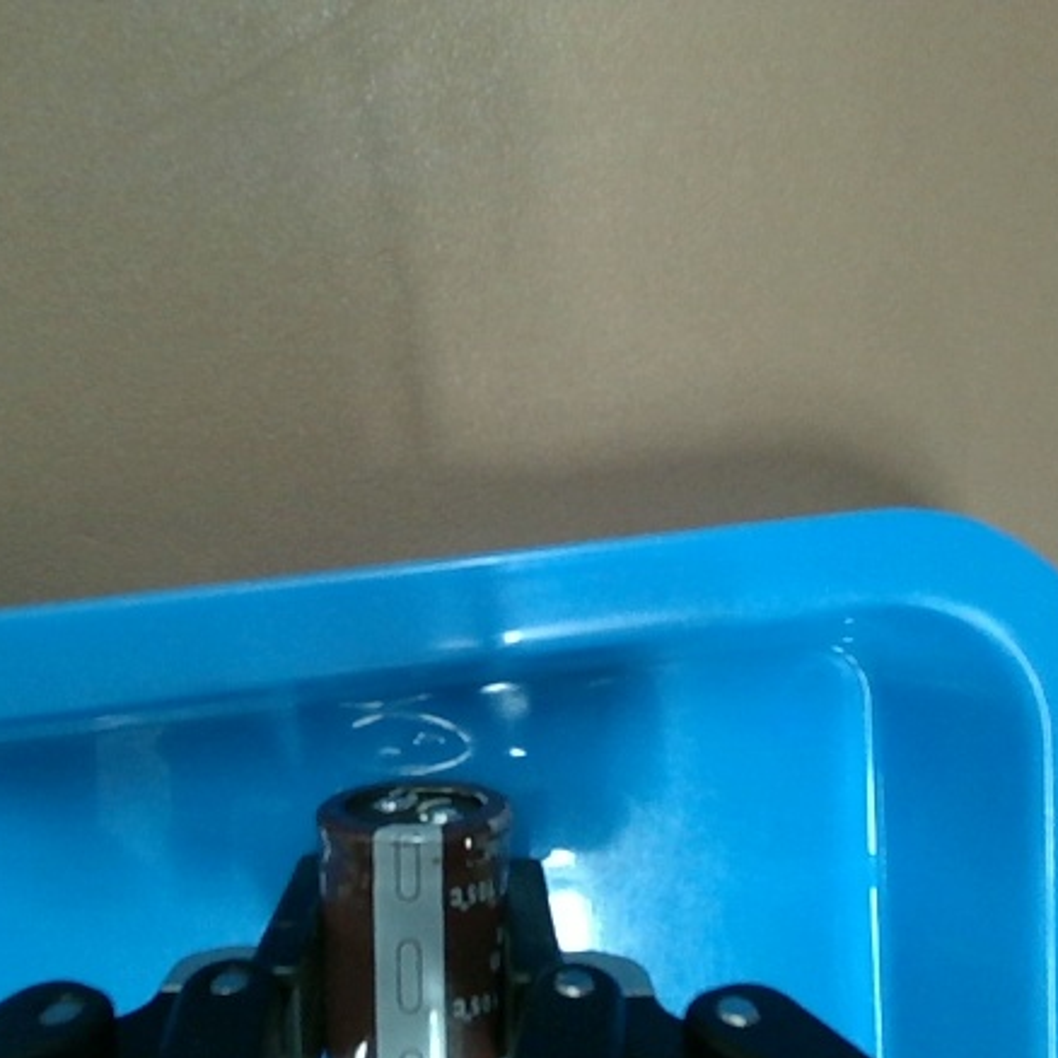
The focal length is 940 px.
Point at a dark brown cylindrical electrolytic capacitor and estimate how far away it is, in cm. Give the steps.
Position in the image: (414, 851)
Opposite edges: (327, 971), (501, 971)
Apparent size = 501 - 327 = 174 px
Real size: about 2.4 cm
Depth = focal length * real size / apparent size = 940 * 2.4 / 174 = 13.0 cm
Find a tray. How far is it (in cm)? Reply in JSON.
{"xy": [805, 754], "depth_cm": 16.4}
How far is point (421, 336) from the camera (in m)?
0.149
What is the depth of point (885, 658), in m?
0.154
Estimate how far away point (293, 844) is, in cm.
15.5
